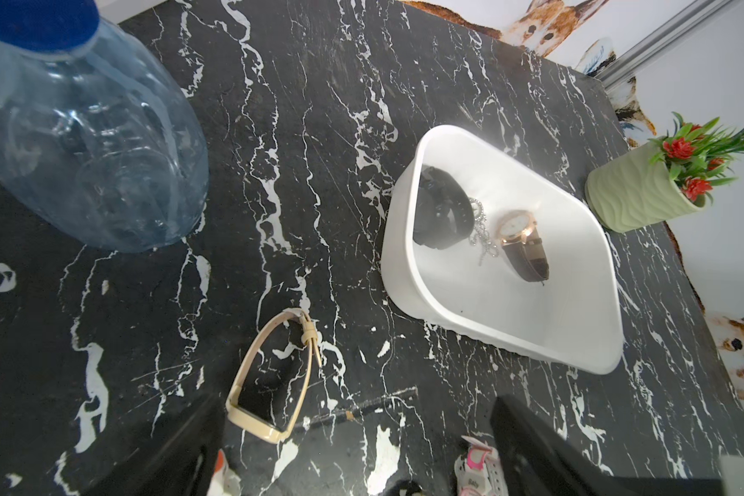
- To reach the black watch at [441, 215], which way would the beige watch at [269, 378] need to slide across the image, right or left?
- right
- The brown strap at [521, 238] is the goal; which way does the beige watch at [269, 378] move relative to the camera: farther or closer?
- farther
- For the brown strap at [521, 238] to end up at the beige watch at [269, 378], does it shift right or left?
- left
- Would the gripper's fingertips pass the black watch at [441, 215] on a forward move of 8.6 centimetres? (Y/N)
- N
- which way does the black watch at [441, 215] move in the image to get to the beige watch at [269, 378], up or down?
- down
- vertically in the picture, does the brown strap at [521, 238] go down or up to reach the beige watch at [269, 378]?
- down
